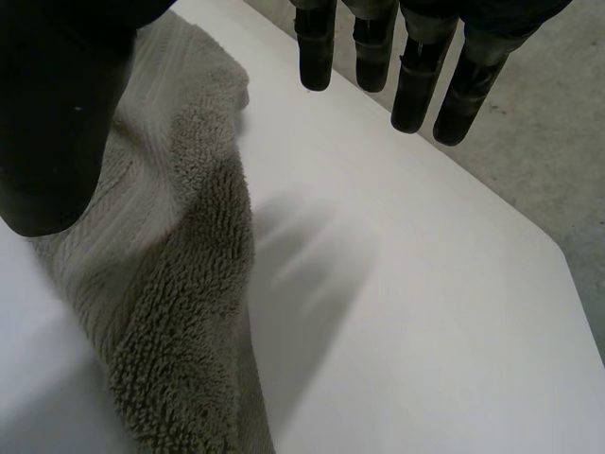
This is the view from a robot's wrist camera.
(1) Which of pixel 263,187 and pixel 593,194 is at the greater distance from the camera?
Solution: pixel 593,194
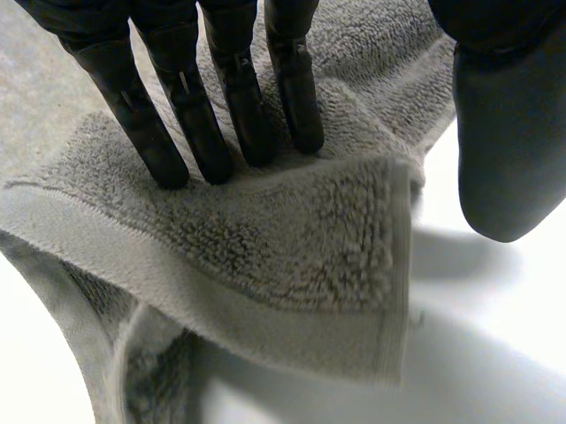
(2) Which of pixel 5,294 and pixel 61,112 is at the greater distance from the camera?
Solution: pixel 61,112
